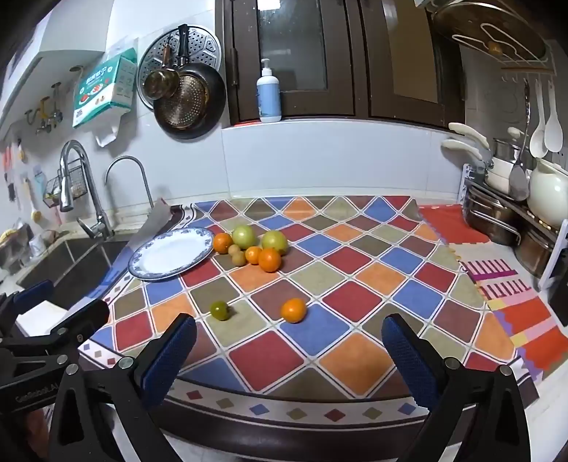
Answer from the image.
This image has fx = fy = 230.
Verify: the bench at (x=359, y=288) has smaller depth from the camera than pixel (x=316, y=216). Yes
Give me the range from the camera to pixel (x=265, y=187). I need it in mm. 639 mm
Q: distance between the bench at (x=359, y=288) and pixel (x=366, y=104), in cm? 53.1 cm
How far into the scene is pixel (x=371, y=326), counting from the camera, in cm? 26.6 cm
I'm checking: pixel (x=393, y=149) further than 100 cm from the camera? No
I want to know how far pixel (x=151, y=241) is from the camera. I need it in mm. 520 mm
